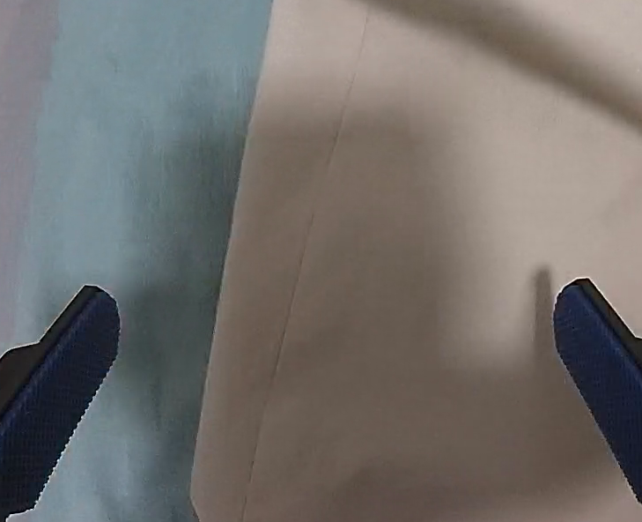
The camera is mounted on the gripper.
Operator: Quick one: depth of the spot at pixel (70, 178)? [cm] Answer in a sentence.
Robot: The spot at pixel (70, 178) has a depth from the camera of 16.6cm.
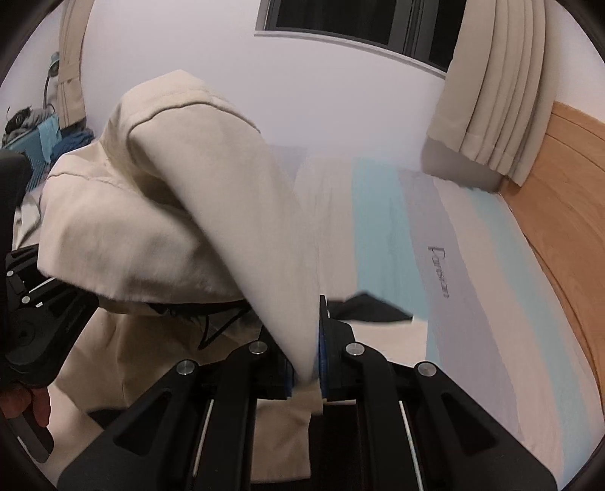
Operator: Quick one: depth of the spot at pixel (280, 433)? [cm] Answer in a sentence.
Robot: The spot at pixel (280, 433) has a depth from the camera of 16.7cm.
